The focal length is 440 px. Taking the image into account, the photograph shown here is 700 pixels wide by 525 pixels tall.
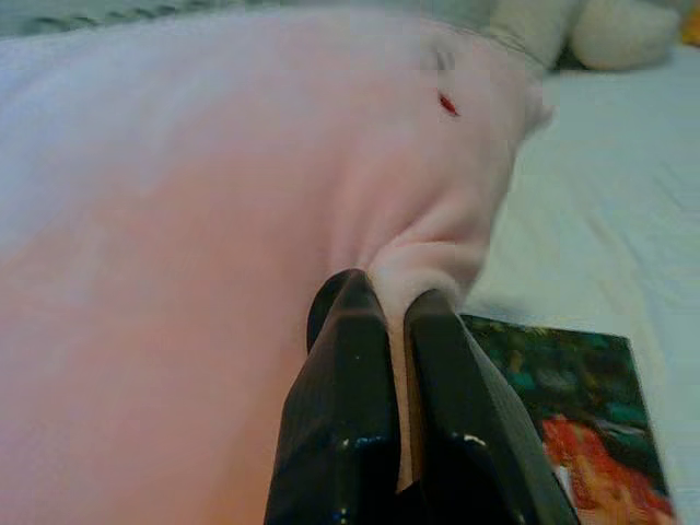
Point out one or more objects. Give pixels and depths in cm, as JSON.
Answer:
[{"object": "colourful book", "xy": [559, 404], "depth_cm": 35.5}]

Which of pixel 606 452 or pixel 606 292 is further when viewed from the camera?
pixel 606 292

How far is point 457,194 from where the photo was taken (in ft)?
0.42

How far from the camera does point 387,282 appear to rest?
0.09 meters

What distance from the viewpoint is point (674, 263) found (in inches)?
19.37

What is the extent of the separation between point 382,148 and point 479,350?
8.3 cm

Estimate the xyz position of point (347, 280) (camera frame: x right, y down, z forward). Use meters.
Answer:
(0.000, 0.005, 0.098)

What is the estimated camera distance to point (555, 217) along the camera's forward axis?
1.996 feet

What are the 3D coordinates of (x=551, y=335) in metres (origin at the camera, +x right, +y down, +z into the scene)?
(0.190, 0.071, 0.417)

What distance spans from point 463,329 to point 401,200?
5.5 cm

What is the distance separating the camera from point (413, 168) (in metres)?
0.13

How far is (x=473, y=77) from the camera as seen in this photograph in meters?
0.18

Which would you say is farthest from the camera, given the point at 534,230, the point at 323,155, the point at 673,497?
the point at 534,230

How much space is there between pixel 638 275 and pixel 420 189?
46.8cm

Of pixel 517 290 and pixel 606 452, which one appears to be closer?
pixel 606 452

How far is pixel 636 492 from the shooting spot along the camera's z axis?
0.976 feet

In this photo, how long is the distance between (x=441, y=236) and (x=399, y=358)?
0.05 m

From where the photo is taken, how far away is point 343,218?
126 millimetres
